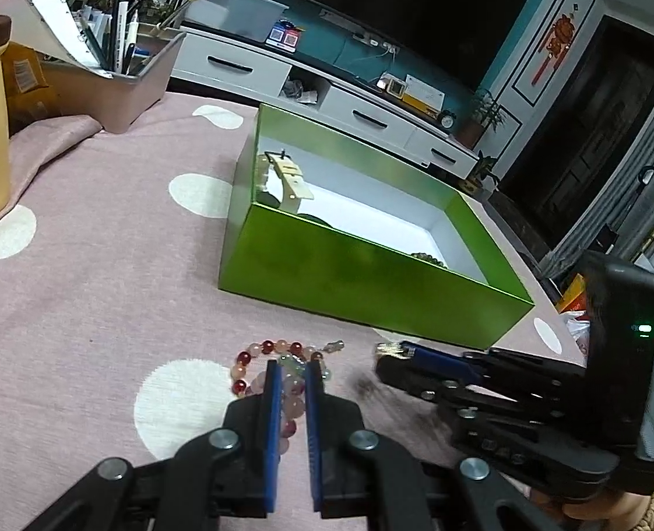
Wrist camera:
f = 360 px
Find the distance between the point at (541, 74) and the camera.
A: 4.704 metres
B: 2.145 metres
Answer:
B
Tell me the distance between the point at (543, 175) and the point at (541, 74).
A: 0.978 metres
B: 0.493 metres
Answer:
A
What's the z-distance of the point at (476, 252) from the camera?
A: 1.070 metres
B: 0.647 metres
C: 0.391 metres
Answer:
C
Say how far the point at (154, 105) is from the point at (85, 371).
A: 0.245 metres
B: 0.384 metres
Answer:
B
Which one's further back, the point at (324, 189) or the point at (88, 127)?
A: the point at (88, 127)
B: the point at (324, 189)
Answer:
B
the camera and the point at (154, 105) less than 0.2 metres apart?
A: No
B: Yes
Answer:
A
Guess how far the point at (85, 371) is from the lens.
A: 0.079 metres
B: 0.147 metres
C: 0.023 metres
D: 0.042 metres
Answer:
B
